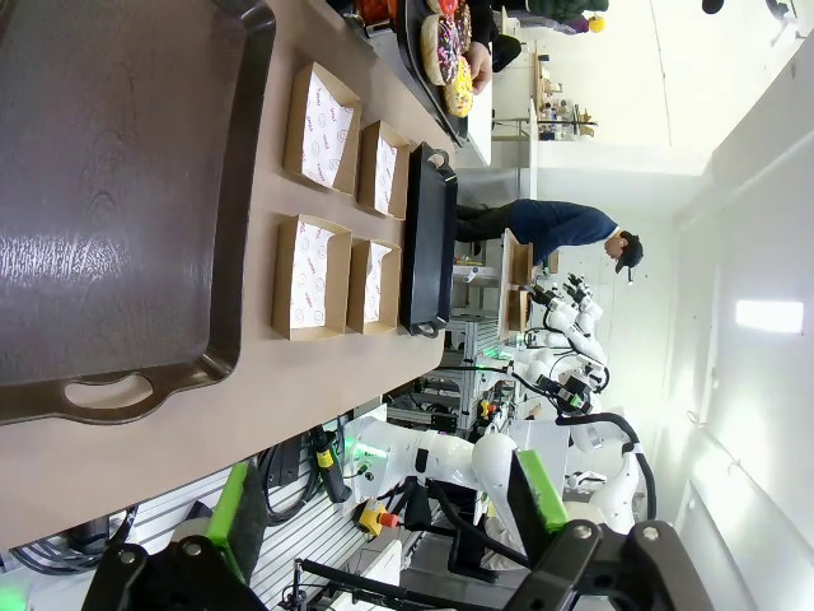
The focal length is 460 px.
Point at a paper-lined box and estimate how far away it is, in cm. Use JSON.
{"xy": [309, 308], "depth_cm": 59.8}
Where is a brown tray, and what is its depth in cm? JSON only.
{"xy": [131, 98], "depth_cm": 29.7}
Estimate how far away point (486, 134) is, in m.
1.624
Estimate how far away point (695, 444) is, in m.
3.464
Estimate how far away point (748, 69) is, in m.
3.256
